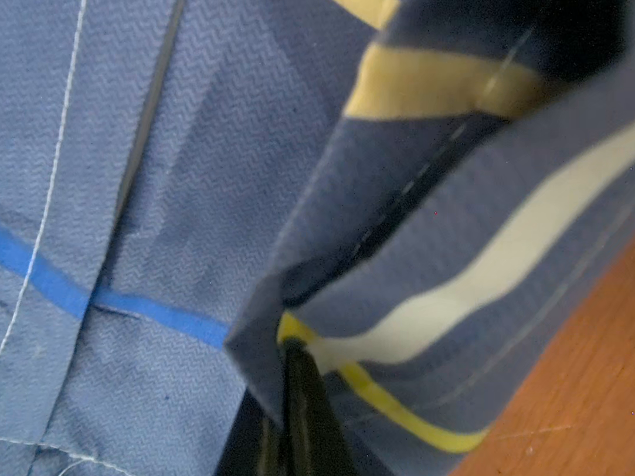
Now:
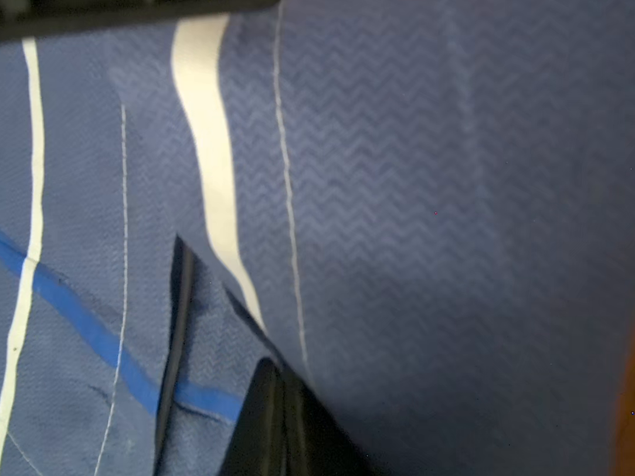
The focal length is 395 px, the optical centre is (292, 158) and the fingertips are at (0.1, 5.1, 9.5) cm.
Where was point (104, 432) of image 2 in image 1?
[0, 342]
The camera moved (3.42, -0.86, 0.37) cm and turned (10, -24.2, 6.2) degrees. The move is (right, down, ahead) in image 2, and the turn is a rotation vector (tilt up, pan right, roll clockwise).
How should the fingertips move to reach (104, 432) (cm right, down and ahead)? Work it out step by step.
Match in image 1: (0, 342)
Lens distortion: small
Corrected for the turn = (0, 342) rotated by (-10, 24.2, -6.2) degrees = (212, 411)
Shift in x = 212 - 104 = 108 px
Pixels from centre = 212 - 292 = -80 px
Depth = (focal length · move right - pixels from centre · move ahead) / shift = (395 · 3.42 - (-80) · 0.37) / 108 = (1350.9 - (-29.6)) / 108 = 1380.5 / 108 = 12.8 cm
Right of the camera ≈ -6.1 cm
Down from the camera ≈ 8.3 cm
From the fingertips = (right, down, depth) - fingertips = (-6.1, 8.3, 12.8) - (0.1, 5.1, 9.5) = (-6.2, 3.2, 3.3) cm
Between the fingers? no
